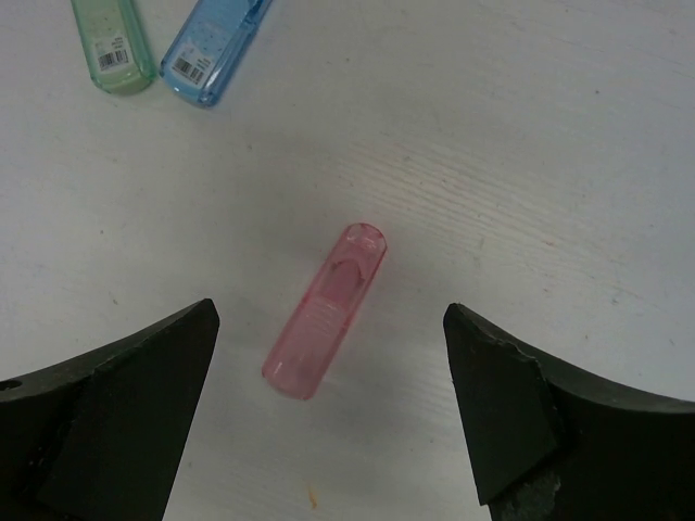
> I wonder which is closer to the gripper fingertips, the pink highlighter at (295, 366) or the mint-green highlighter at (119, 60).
the pink highlighter
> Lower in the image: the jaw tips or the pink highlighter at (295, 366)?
the pink highlighter at (295, 366)
